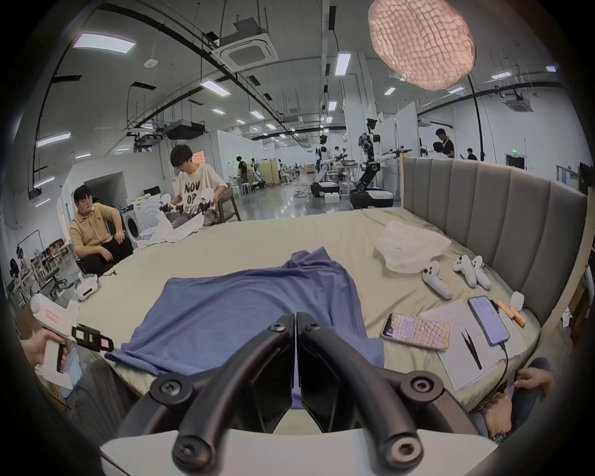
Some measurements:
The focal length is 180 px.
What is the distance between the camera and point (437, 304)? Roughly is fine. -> 0.3 metres
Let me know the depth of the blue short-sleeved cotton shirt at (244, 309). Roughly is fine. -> 0.4 metres
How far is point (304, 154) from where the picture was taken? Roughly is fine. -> 7.0 metres
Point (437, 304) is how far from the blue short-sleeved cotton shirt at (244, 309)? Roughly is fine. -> 0.5 metres
